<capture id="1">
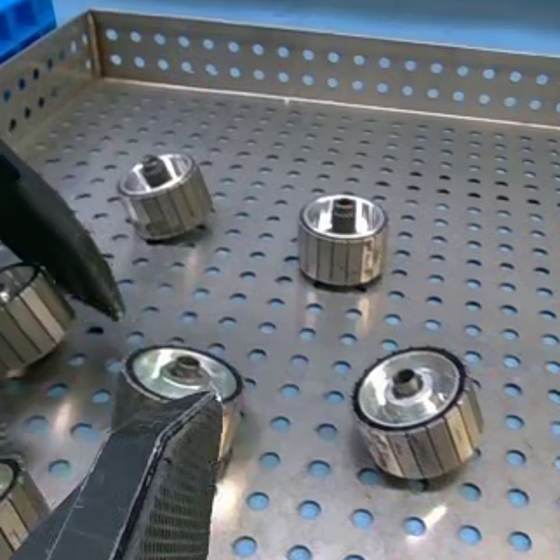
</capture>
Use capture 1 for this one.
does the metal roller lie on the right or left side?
Right

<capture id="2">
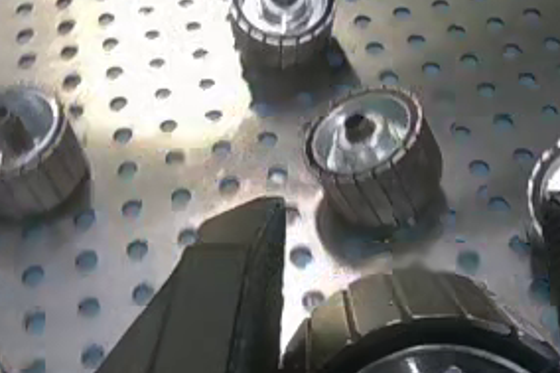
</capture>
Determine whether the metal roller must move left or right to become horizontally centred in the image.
Left

